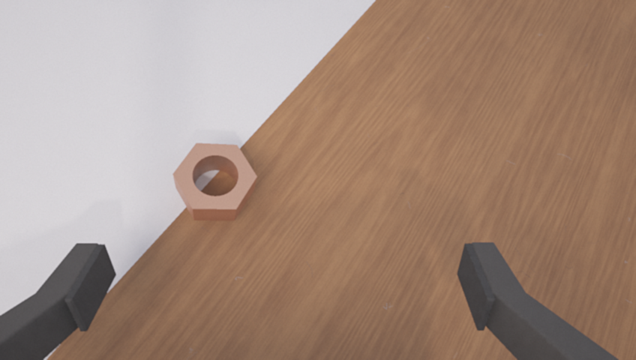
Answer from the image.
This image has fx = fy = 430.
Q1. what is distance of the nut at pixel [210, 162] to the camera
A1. It's 16.3 centimetres away.

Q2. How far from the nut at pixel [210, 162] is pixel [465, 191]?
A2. It comes to 11.1 centimetres.

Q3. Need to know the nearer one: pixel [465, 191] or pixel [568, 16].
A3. The closer one is pixel [465, 191].

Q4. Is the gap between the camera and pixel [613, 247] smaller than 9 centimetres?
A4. no

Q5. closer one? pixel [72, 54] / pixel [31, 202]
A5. Pixel [31, 202], by the look of it.

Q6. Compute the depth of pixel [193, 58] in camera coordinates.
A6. The depth is 18.9 centimetres.

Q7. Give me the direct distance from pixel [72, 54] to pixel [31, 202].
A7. I get 6.5 centimetres.

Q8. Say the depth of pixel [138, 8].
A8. Roughly 19.3 centimetres from the viewpoint.

